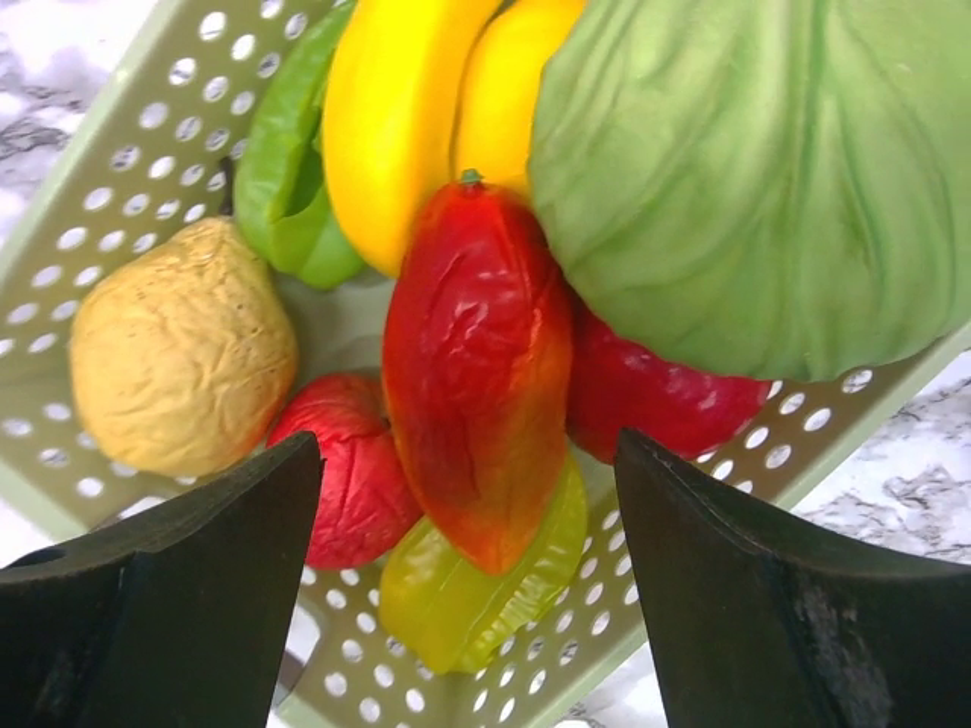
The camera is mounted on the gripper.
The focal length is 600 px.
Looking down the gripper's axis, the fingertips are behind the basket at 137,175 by three inches.
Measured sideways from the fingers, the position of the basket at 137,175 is four inches left.
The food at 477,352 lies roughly one inch from the fingertips.
